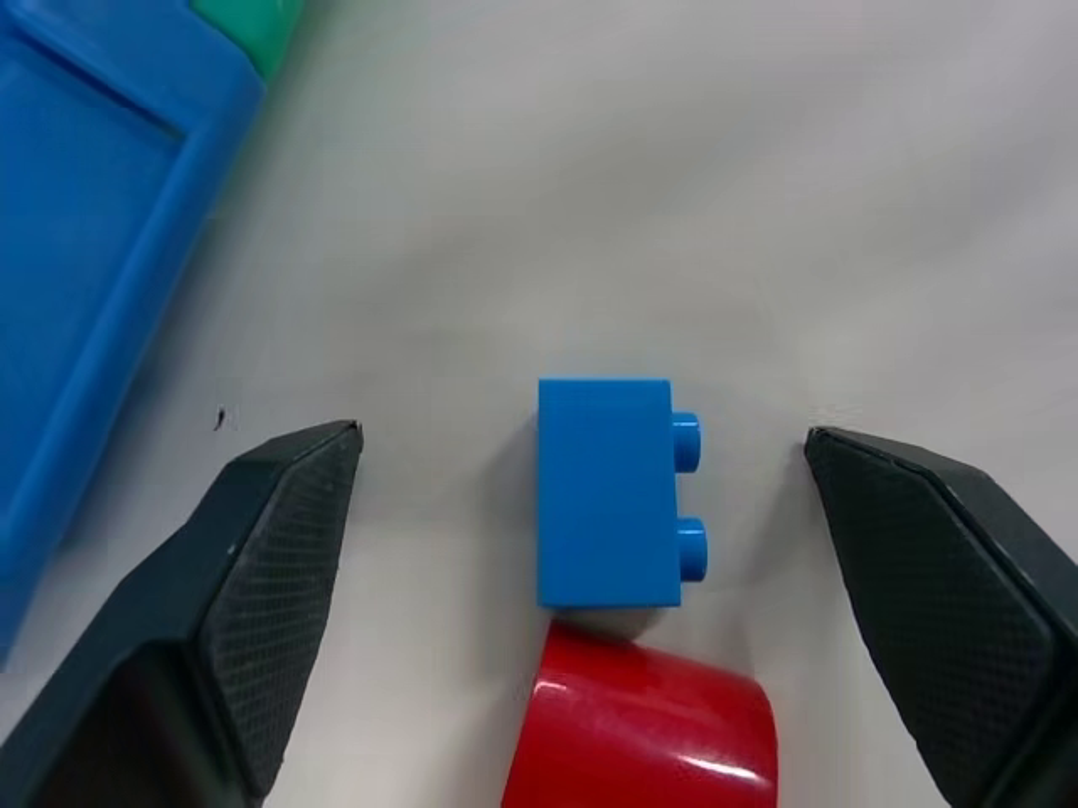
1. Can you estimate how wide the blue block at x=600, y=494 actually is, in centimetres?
I'd estimate 1.8 centimetres.
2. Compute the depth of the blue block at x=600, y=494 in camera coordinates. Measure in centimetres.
Its depth is about 8.6 centimetres.
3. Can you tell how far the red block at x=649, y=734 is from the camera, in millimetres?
Roughly 81 millimetres.
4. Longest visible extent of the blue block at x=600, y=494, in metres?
Roughly 0.030 metres at its longest.
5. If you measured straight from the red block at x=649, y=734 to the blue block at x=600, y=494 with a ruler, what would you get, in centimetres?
Best guess: 3.0 centimetres.
